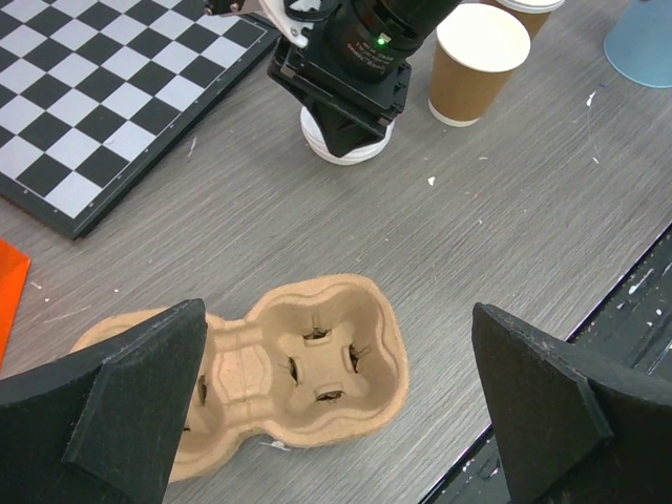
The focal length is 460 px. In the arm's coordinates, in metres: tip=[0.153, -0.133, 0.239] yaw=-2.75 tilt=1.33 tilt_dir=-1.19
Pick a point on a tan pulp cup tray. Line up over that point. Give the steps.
Tan pulp cup tray: pixel (303, 364)
Spot straight below the gripper: (323, 399)
Offset right in the picture ~ -0.014 m
Offset up in the picture ~ 0.025 m
Picture right, in the arm's axes = (cos(yaw), sin(yaw)) = (cos(-2.75), sin(-2.75)) = (-0.924, -0.382)
Picture up, in the arm's axes = (-sin(yaw), cos(yaw)) = (0.382, -0.924)
Move = offset right * picture right + offset up * picture up = -0.014 * (-0.924, -0.382) + 0.025 * (0.382, -0.924) = (0.022, -0.018) m
Target = tip + move = (0.153, -0.133) + (0.022, -0.018) = (0.175, -0.151) m
Length of the move = sqrt(0.022**2 + (-0.018)**2) = 0.028 m
Lined up before moving (within 0.02 m)? 0.028 >= 0.02, so no
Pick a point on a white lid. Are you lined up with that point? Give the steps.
White lid: pixel (483, 36)
Spot straight below the gripper: (323, 399)
Offset right in the picture ~ 0.139 m
Offset up in the picture ~ 0.317 m
Picture right, in the arm's axes = (cos(yaw), sin(yaw)) = (cos(-2.75), sin(-2.75)) = (-0.924, -0.382)
Picture up, in the arm's axes = (-sin(yaw), cos(yaw)) = (0.382, -0.924)
Move = offset right * picture right + offset up * picture up = 0.139 * (-0.924, -0.382) + 0.317 * (0.382, -0.924) = (-0.007, -0.346) m
Target = tip + move = (0.153, -0.133) + (-0.007, -0.346) = (0.146, -0.479) m
Length of the move = sqrt((-0.007)**2 + (-0.346)**2) = 0.346 m
Lined up (within 0.02 m)? 0.346 >= 0.02, so no
